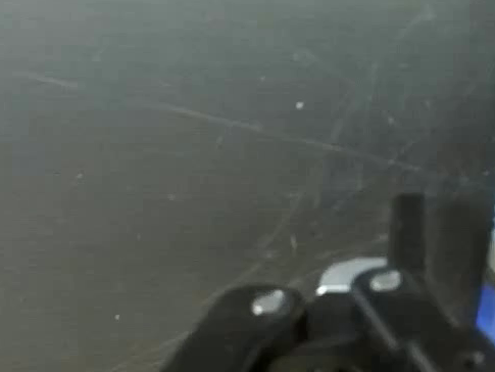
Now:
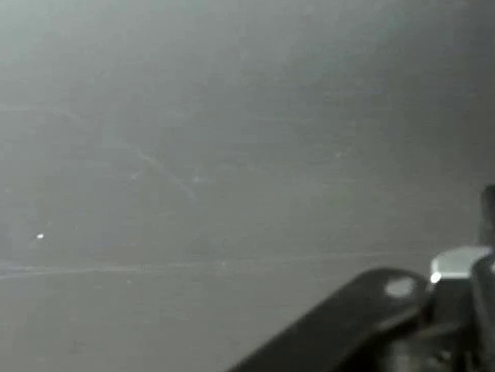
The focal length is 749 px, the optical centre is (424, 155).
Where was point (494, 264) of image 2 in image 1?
on the gripper
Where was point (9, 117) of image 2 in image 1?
out of view
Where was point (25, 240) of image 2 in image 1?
out of view
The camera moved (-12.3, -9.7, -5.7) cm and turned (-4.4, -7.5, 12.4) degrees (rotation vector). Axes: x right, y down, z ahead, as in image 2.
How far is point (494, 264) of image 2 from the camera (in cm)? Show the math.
Same point in image 1: it moves with the camera, so can't triangulate
Estimated depth ≈ 12.8 cm
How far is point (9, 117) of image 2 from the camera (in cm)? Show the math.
Same point in image 1: out of view, so can't triangulate
Estimated depth ≈ 19.7 cm
